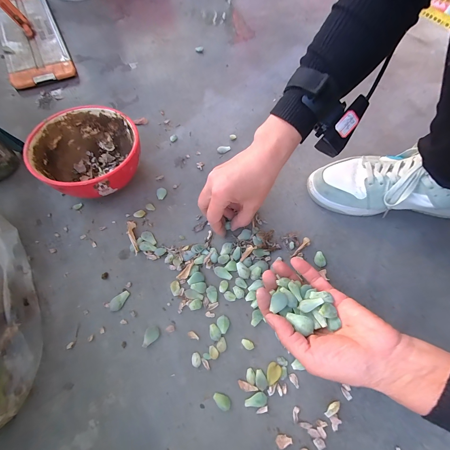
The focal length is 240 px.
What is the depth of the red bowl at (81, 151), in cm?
35.8
